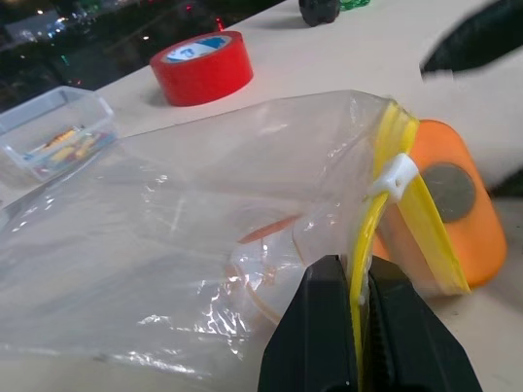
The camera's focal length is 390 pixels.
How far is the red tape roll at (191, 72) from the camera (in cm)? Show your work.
Real size ≈ 10.3 cm
Edge pixels: (158, 83), (248, 56)
Apparent size = sqrt((248 - 158)^2 + (83 - 56)^2) = 94 px
Distance from the camera = focal length * real size / apparent size = 390 * 10.3 / 94 = 42.7 cm
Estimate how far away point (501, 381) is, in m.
0.14
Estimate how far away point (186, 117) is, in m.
0.40
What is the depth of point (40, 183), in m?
0.35
